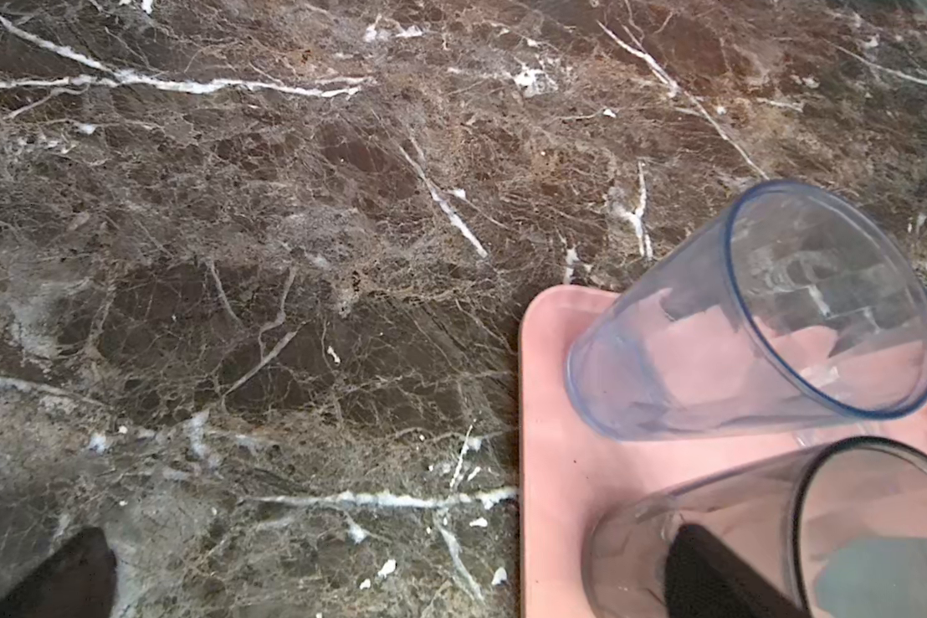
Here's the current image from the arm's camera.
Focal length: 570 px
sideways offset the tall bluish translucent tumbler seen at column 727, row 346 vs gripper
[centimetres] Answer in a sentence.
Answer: Lining my fingers up with the tall bluish translucent tumbler seen at column 727, row 346 takes a sideways move of 11.9 centimeters to the right.
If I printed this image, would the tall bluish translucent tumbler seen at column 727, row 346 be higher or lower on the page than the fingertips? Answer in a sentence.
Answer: In the image, the tall bluish translucent tumbler seen at column 727, row 346 appears higher than the fingertips.
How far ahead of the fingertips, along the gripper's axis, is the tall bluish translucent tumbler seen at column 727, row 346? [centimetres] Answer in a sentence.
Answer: Looking down the gripper's axis, the fingertips are behind the tall bluish translucent tumbler seen at column 727, row 346 by 9.3 centimeters.
